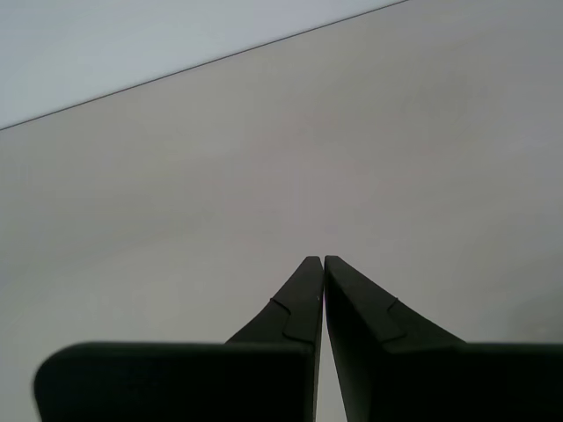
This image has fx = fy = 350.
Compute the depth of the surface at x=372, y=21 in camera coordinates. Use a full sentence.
Judging by eye, the surface at x=372, y=21 is 13.9 inches from the camera.
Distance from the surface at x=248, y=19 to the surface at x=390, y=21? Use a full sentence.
Measured in 3D, the distance from the surface at x=390, y=21 to the surface at x=248, y=19 is 5.7 inches.
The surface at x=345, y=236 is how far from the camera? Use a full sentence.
From the viewpoint of this photo, the surface at x=345, y=236 is 11.3 inches away.
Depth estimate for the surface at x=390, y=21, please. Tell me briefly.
The surface at x=390, y=21 is at a depth of 13.8 inches.
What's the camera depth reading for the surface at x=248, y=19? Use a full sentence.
The distance between the lens and the surface at x=248, y=19 is 13.7 inches.
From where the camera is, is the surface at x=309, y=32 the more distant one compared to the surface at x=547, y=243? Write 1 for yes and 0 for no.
1
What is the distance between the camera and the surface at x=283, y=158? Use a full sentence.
The surface at x=283, y=158 lies at roughly 12.4 inches from the camera.
